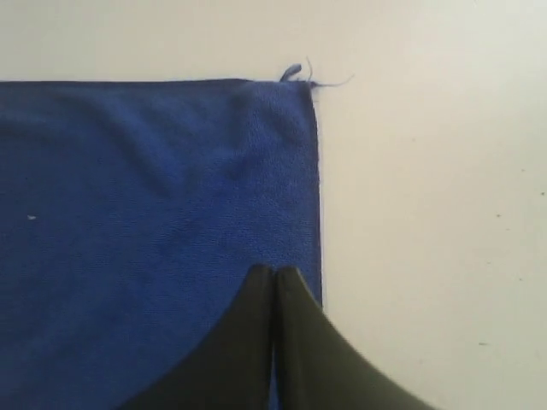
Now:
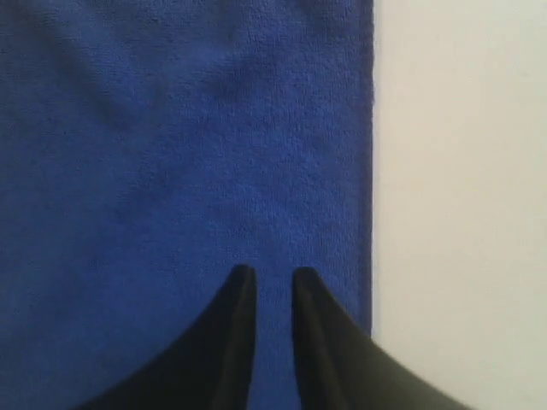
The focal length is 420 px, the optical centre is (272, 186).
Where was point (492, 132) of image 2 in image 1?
[385, 200]
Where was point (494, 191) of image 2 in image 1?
[389, 233]
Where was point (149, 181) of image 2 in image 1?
[181, 228]
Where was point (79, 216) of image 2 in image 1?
[132, 251]
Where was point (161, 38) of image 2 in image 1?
[194, 143]
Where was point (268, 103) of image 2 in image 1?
[258, 181]
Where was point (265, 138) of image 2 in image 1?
[256, 202]
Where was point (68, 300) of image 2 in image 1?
[118, 310]
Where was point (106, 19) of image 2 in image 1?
[160, 131]
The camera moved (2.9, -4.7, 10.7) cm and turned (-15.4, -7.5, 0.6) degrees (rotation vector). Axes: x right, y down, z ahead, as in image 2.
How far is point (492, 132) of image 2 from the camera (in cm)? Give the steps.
Same point in image 1: (385, 200)
Lens distortion: small
Corrected for the turn = (385, 200) rotated by (15.4, 7.5, -0.6) degrees = (451, 81)
Parallax in y = 81 − 132 = -51 px
Pixels from centre = 81 − 186 = -105 px
Depth = (focal length × move down − pixels from centre × move ahead) ÷ parallax = (420 × (-4.7) − (-105) × 10.7) ÷ (-51) = (-1974 − (-1123.5)) ÷ (-51) = -850.5 ÷ (-51) = 16.7 cm
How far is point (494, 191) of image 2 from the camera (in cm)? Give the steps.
Same point in image 1: (389, 233)
Lens distortion: small
Corrected for the turn = (389, 233) rotated by (15.4, 7.5, -0.6) degrees = (452, 117)
Parallax in y = 117 − 191 = -74 px
Pixels from centre = 117 − 186 = -69 px
Depth = (focal length × move down − pixels from centre × move ahead) ÷ parallax = (420 × (-4.7) − (-69) × 10.7) ÷ (-74) = (-1974 − (-738.3)) ÷ (-74) = -1235.7 ÷ (-74) = 16.7 cm
